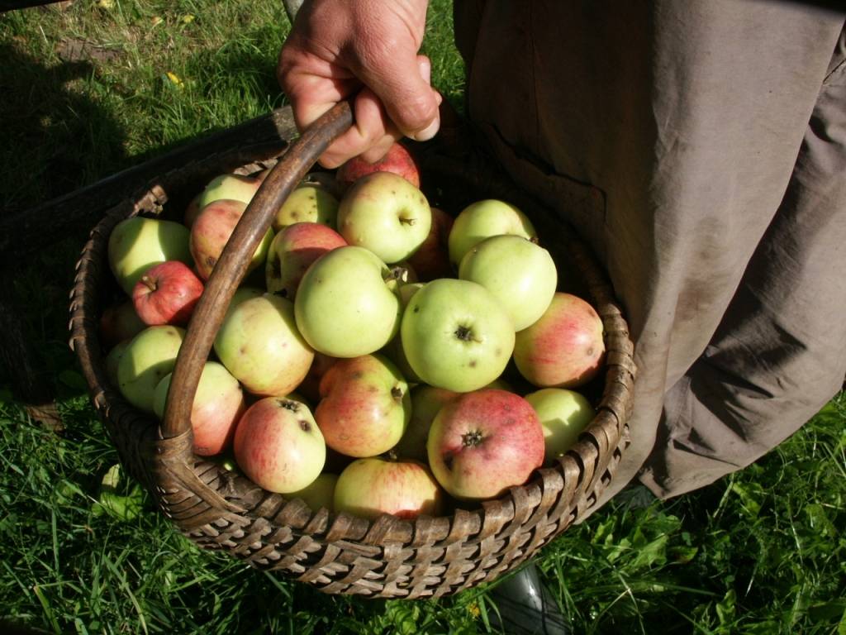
distant one of the green apple seen at (457,336), the basket handle	The green apple
the blemished apple seen at (485,444) ↔ the wicker basket seen at (290,520) distance	12.1cm
the green apple seen at (457,336)_width	6.6cm
the pile of apples depth from viewpoint	61.2cm
the blemished apple seen at (485,444) breadth	7.1cm
